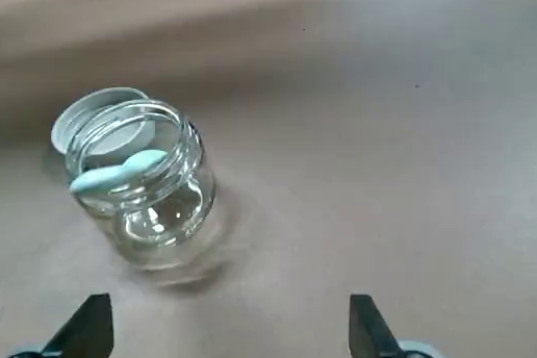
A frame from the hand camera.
### To point the jaws dead-on at the jar at pixel [152, 211], how much should they move horizontally and vertically in the gripper's own frame?
A) right by 0.06m, up by 0.01m B) left by 0.06m, up by 0.01m
B)

### Tell me how far into the scene the jar at pixel [152, 211] sits, measured from the camera.
A) 0.16m B) 0.43m C) 0.26m
C)

